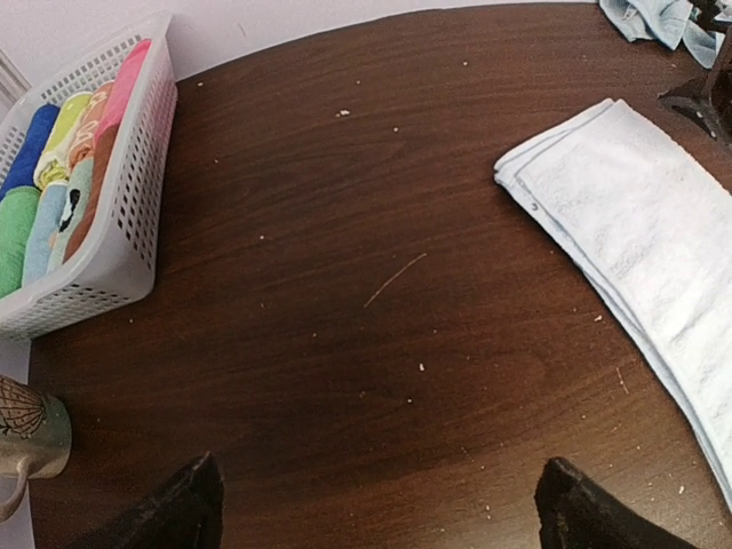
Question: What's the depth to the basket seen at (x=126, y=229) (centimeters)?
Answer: 22.2 cm

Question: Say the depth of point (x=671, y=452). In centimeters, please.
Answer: 18.0 cm

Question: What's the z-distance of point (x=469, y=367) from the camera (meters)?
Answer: 0.224 m

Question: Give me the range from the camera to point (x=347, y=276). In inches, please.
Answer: 10.2 in

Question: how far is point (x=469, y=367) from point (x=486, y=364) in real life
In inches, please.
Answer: 0.4 in

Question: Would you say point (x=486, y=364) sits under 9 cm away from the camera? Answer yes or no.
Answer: no

